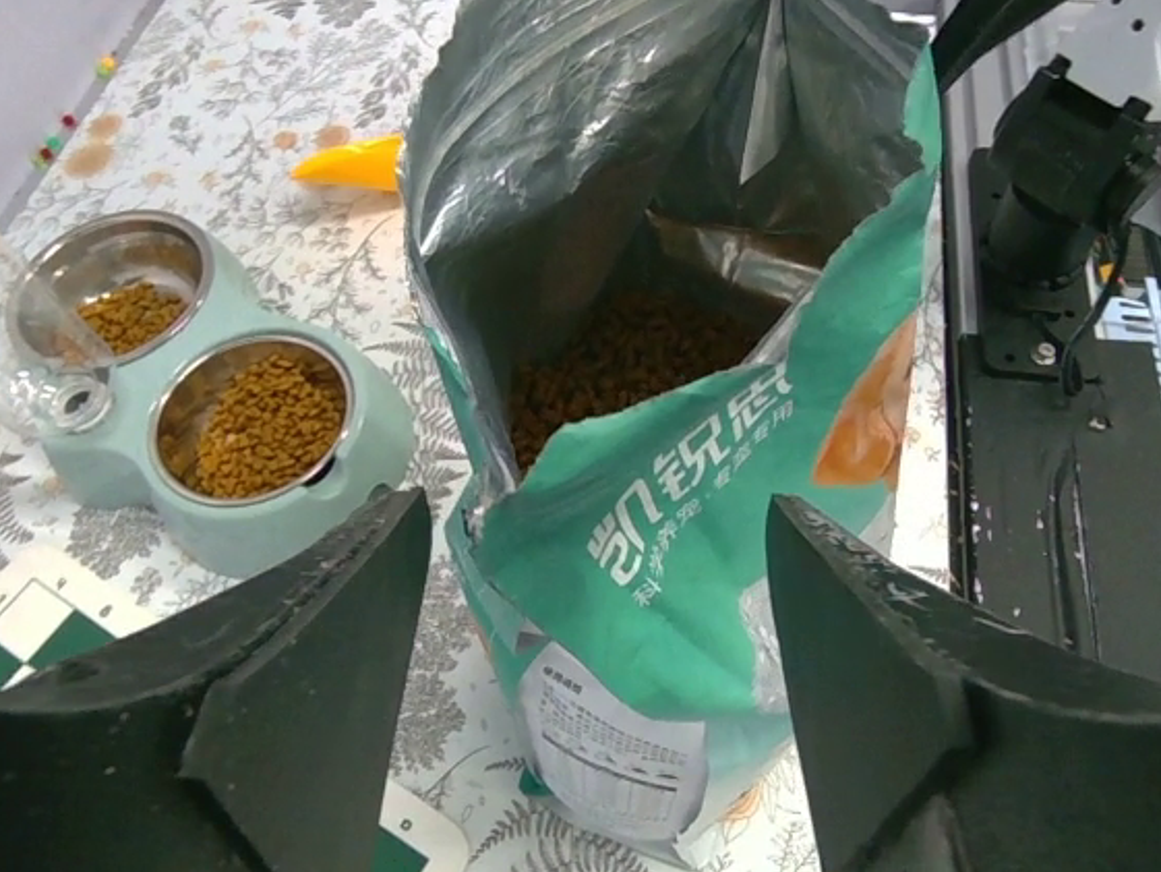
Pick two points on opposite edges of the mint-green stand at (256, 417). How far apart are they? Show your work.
Actual span ~ 14.5 cm
Opposite edges: (168, 527), (327, 330)
Span in the image = sqrt((327 - 168)**2 + (527 - 330)**2) = 253 px
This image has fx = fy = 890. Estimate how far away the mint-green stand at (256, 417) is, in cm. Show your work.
Depth = focal length * actual span / span in the image = 890 * 14.5 / 253 = 51.0 cm
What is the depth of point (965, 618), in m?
0.095
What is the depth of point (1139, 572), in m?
0.489
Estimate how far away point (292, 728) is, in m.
0.087
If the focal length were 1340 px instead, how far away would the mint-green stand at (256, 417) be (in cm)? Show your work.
Depth = focal length * actual span / span in the image = 1340 * 14.5 / 253 = 76.8 cm
